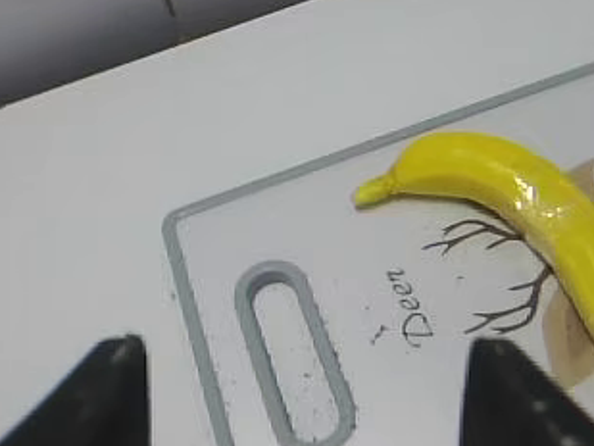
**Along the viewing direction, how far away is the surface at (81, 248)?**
About 56.1 cm

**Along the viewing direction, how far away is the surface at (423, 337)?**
About 46.9 cm

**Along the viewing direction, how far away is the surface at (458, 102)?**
About 55.0 cm

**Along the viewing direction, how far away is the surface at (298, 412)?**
About 46.6 cm

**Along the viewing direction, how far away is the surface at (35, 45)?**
About 64.8 cm

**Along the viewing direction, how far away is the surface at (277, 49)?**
About 61.3 cm

